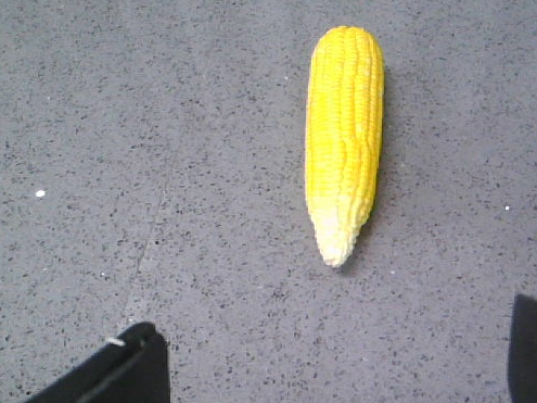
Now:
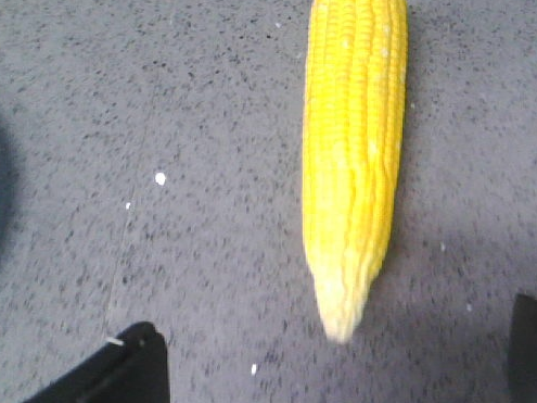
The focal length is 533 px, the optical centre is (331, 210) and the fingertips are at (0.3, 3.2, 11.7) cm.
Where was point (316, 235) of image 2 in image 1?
[316, 187]
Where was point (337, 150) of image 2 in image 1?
[332, 129]
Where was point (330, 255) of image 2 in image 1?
[327, 198]
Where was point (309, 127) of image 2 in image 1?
[310, 120]
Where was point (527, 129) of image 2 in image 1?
[479, 140]
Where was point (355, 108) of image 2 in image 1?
[345, 104]
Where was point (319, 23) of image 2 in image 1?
[318, 59]
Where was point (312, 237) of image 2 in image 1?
[313, 188]
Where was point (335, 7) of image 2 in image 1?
[330, 47]
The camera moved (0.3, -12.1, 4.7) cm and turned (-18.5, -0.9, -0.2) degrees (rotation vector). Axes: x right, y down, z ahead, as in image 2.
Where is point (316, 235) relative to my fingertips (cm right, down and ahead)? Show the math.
Same point in image 1: (316, 187)
Lens distortion: small
Corrected for the turn = (316, 187) rotated by (18.5, 0.9, 0.2) degrees = (324, 6)
Disparity in y = 6 - 235 = -229 px
Pixels from centre = 6 - 210 = -204 px
Depth = (focal length × move down - pixels from centre × move ahead) / disparity = (533 × (-12.1) - (-204) × 4.7) / (-229) = (-6449.3 - (-958.8)) / (-229) = -5490.5 / (-229) = 24.0 cm
Right of the camera = (x - centre x) × depth / focal length = (316 - 331) × 24.0 / 533 = -0.7 cm
Down from the camera = (y - centre y) × depth / focal length = (235 - 210) × 24.0 / 533 = 1.1 cm
From the fingertips = (right, down, depth) - fingertips = (-0.7, 1.1, 24.0) - (0.3, 3.2, 11.7) = (-1.0, -2.1, 12.3) cm
Between the fingers? no
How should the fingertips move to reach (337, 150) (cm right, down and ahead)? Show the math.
Same point in image 1: (332, 129)
Lens distortion: small
Corrected for the turn = (332, 129) rotated by (18.5, 0.9, 0.2) degrees = (342, -63)
Disparity in y = -63 - 150 = -213 px
Pixels from centre = -63 - 210 = -273 px
Depth = (focal length × move down - pixels from centre × move ahead) / disparity = (533 × (-12.1) - (-273) × 4.7) / (-213) = (-6449.3 - (-1283.1)) / (-213) = -5166.2 / (-213) = 24.3 cm
Right of the camera = (x - centre x) × depth / focal length = (337 - 331) × 24.3 / 533 = 0.3 cm
Down from the camera = (y - centre y) × depth / focal length = (150 - 210) × 24.3 / 533 = -2.7 cm
From the fingertips = (right, down, depth) - fingertips = (0.3, -2.7, 24.3) - (0.3, 3.2, 11.7) = (0.0, -5.9, 12.6) cm
Between the fingers? no
